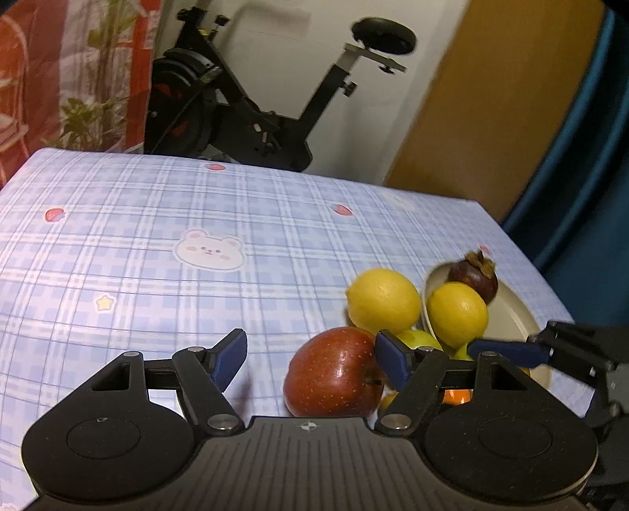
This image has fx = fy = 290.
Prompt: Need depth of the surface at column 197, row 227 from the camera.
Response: 10.9 inches.

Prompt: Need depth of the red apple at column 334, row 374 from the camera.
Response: 5.5 inches.

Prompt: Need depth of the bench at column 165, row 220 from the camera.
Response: 10.6 inches.

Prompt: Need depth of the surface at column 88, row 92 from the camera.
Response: 21.8 inches.

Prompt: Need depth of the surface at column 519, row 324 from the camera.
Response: 11.9 inches.

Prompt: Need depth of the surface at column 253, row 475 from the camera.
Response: 1.8 inches.

